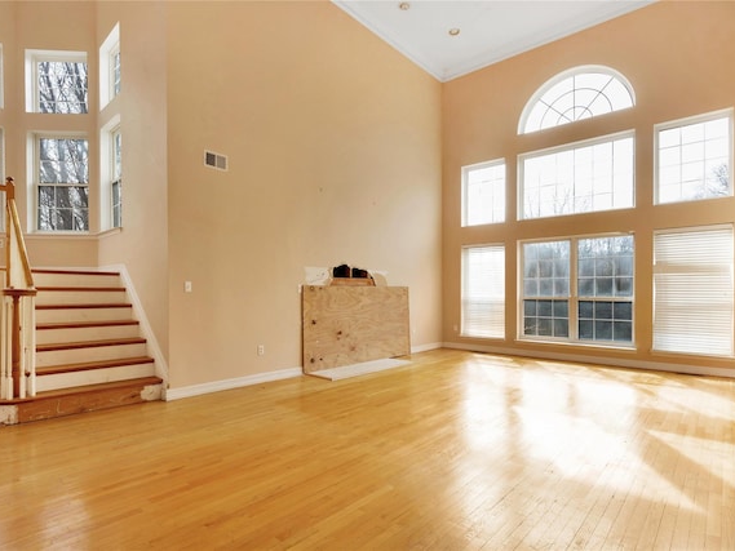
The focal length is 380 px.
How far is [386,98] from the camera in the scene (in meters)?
6.44

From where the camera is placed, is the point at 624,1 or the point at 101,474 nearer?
the point at 101,474

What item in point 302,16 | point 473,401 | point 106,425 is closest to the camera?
point 106,425

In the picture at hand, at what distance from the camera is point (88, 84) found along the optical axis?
5.64m

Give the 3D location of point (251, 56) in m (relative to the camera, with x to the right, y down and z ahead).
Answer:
(-1.40, -2.65, 4.57)

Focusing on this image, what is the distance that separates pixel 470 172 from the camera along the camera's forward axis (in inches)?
293

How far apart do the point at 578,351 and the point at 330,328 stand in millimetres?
3871

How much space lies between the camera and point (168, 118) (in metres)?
3.93

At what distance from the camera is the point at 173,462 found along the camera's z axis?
7.98 ft

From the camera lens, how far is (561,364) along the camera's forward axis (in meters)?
5.78

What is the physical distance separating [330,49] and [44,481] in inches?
226

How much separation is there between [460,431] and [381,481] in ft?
3.39

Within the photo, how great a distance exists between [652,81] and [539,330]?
3.99 meters

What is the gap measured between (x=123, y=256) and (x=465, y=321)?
5693 millimetres

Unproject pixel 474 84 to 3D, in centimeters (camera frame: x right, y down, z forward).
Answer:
(202, -360, 727)

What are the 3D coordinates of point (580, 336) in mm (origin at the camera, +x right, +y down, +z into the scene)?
(3340, 953, 6093)

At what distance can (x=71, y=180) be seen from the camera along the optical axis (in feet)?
18.4

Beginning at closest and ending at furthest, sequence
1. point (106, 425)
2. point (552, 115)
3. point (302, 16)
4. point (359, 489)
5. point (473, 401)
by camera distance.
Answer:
point (359, 489)
point (106, 425)
point (473, 401)
point (302, 16)
point (552, 115)

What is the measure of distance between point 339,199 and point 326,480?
4133 millimetres

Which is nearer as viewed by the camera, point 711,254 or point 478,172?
point 711,254

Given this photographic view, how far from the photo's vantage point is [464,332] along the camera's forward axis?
7.30 m

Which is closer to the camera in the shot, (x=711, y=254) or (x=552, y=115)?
(x=711, y=254)

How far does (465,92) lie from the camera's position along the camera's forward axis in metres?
7.37
